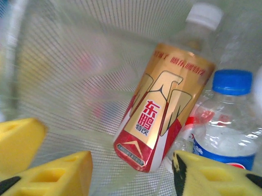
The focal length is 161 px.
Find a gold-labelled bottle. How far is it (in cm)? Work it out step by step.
Location: (161, 106)
Endpoints: (144, 70), (196, 99)
Span in pixels = √((196 - 144)² + (99 - 70)²) = 60 px
True span ≈ 6.1 cm
Depth = focal length · true span / span in pixels = 161 · 6.1 / 60 = 16.4 cm
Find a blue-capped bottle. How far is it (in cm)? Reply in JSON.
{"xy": [229, 123], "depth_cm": 14.6}
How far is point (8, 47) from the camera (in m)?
0.100
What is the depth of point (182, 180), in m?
0.075
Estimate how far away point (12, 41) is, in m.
0.099
